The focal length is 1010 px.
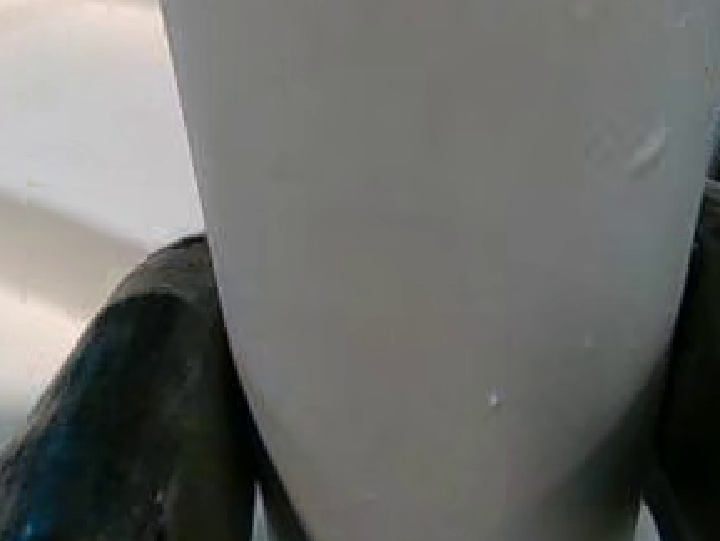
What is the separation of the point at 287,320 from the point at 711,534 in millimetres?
36

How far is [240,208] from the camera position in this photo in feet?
0.22

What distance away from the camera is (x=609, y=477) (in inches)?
3.03

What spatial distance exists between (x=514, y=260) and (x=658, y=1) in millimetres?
17

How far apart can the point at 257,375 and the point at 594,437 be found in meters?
0.02

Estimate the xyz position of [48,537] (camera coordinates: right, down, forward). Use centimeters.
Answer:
(-1.8, 1.5, 5.9)

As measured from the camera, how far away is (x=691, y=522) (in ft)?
0.26

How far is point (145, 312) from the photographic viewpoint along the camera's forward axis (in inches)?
2.93

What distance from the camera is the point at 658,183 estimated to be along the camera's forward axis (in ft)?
0.21

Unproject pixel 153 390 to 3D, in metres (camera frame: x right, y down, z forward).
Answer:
(-0.014, 0.008, 0.067)

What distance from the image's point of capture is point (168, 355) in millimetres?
70

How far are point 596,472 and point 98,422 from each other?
0.116 feet

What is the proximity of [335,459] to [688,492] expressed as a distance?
1.08 inches

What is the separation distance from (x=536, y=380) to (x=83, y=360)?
32 mm

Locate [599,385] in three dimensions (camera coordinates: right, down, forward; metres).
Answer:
(0.016, 0.008, 0.070)

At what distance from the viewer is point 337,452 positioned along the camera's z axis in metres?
0.07

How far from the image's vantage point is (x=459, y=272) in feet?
0.20

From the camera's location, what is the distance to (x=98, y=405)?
2.65 inches
